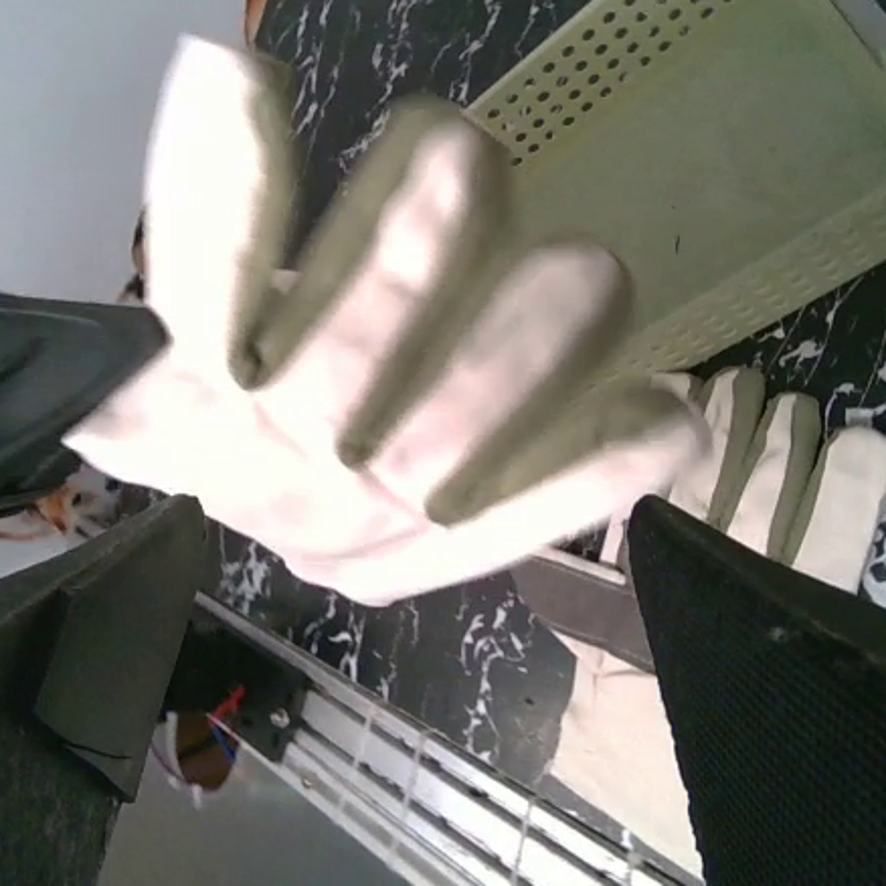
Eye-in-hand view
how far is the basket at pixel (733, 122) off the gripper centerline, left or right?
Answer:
right 7.2 inches
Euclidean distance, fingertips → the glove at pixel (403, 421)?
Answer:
about 1.9 inches
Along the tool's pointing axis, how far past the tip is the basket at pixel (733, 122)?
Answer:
about 14.1 inches
